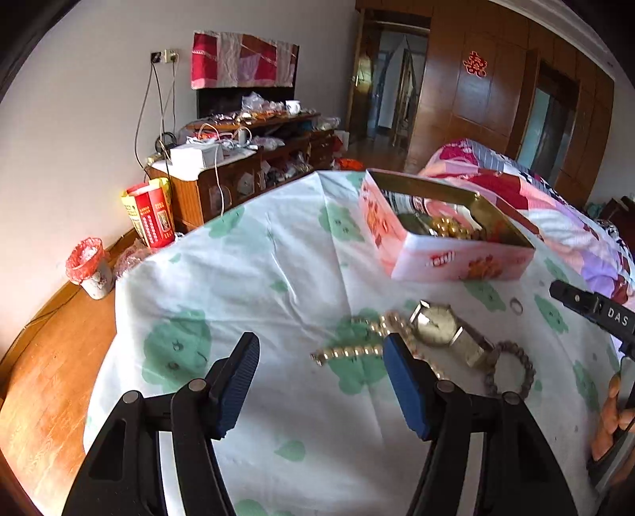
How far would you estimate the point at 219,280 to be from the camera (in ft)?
0.566

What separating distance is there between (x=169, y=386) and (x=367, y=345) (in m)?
0.124

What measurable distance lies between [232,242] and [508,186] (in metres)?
0.916

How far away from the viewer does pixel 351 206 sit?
11.33 inches

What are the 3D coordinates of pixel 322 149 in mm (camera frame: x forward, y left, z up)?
(1763, -18, 991)

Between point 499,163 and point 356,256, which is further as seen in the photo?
point 499,163

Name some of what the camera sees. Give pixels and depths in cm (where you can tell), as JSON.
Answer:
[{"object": "small bin", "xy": [89, 268]}, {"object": "gold chain", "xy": [357, 349]}, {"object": "pink tin box", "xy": [444, 254], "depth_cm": 19.1}, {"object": "dark bead bracelet", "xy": [512, 369]}, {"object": "cluttered wooden cabinet", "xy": [237, 167], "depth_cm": 106.4}, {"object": "gold watch", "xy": [438, 325], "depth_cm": 15.5}]

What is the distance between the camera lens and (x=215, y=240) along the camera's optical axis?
8.17 inches

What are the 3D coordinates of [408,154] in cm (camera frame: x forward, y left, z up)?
(273.6, -114.9, 153.3)

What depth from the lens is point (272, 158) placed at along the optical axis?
55.52 inches

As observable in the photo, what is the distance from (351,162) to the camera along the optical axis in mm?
2223

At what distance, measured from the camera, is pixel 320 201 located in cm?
28.2

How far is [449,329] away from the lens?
0.151 m

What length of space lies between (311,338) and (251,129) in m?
1.336

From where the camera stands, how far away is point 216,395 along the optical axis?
0.223 ft

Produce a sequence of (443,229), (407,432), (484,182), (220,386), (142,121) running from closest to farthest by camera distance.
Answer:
(220,386)
(407,432)
(443,229)
(484,182)
(142,121)

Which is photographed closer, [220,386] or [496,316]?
[220,386]

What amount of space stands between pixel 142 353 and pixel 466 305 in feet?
0.828
